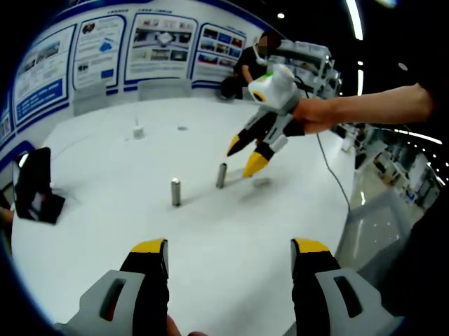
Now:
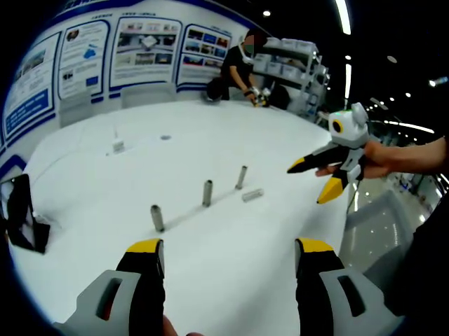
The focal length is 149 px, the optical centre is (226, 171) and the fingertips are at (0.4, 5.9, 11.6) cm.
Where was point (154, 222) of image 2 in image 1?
[172, 195]
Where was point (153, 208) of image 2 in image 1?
[173, 183]
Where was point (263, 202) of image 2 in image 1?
[271, 190]
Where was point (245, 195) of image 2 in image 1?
[255, 182]
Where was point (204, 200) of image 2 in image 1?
[218, 182]
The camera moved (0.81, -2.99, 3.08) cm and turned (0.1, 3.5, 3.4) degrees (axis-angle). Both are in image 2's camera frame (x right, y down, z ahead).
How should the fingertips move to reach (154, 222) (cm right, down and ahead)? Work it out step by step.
In image 1: (172, 195)
Lens distortion: too large to triangulate
Estimated depth ≈ 19.5 cm
Right of the camera ≈ -10.8 cm
Down from the camera ≈ 7.6 cm
Offset = (right, down, depth) - fingertips = (-10.8, 7.6, 19.5) - (0.4, 5.9, 11.6) = (-11.2, 1.7, 7.9) cm
Would closing now pinch that exact spot? no
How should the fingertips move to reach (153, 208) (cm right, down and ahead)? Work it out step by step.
In image 1: (173, 183)
Lens distortion: too large to triangulate
Estimated depth ≈ 18.4 cm
Right of the camera ≈ -10.1 cm
Down from the camera ≈ 5.2 cm
Offset = (right, down, depth) - fingertips = (-10.1, 5.2, 18.4) - (0.4, 5.9, 11.6) = (-10.5, -0.7, 6.8) cm
Would closing now pinch that exact spot? no
